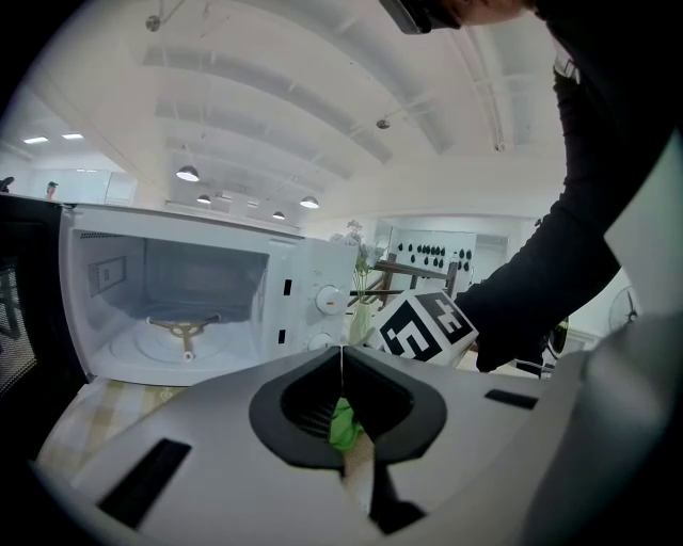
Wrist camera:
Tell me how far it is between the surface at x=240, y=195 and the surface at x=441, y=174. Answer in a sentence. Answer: In the real scene, the surface at x=240, y=195 and the surface at x=441, y=174 are separated by 596 cm, point to point.
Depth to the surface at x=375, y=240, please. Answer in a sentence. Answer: From the viewpoint of this photo, the surface at x=375, y=240 is 465 cm away.
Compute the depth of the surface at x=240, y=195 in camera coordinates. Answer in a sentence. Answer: The surface at x=240, y=195 appears at a camera distance of 485 cm.
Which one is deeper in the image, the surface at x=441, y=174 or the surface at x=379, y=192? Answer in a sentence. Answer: Looking at the surface at x=379, y=192 and the surface at x=441, y=174, the one further back is the surface at x=379, y=192.
